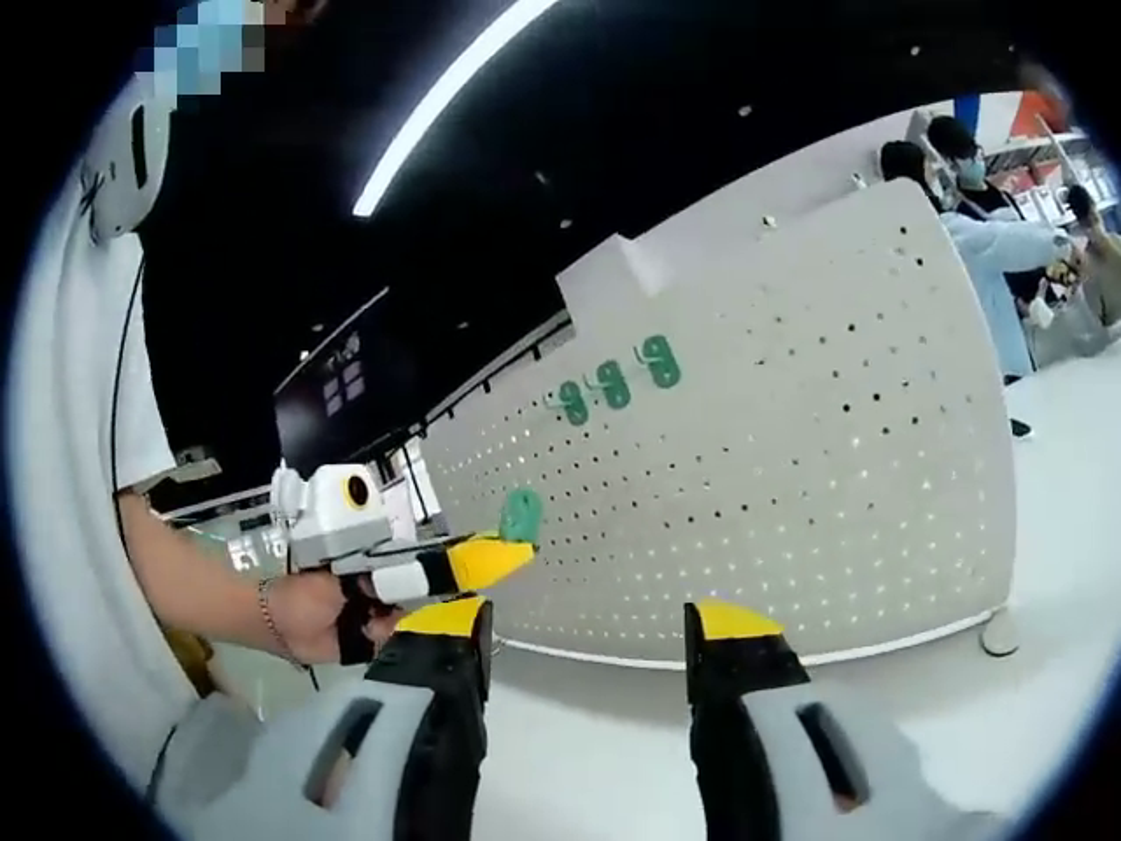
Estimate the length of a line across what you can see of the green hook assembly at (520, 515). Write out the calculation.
Actual span ≈ 3.3 cm
Endpoints: (517, 541), (525, 485)
Span in the image = √((525 − 517)² + (541 − 485)²) = 57 px
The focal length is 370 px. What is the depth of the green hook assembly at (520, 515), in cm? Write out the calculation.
Depth = focal length × actual span ÷ span in the image = 370 × 3.3 ÷ 57 = 21.4 cm
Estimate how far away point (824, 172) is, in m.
1.728
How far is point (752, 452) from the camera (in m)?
0.269
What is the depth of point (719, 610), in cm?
10.0
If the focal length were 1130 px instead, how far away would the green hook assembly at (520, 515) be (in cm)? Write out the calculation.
Depth = focal length × actual span ÷ span in the image = 1130 × 3.3 ÷ 57 = 65.4 cm
